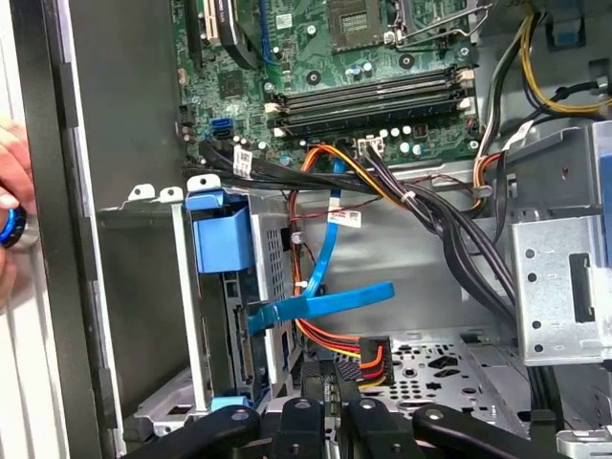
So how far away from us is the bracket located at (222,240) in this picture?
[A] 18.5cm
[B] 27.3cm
A
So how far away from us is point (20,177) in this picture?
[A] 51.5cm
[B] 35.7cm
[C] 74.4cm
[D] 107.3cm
B
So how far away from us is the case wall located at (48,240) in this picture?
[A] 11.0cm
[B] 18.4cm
B
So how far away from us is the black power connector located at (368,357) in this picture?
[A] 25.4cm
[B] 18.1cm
B
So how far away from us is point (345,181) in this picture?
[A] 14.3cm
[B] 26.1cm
B
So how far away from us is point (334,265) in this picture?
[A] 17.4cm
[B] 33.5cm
B
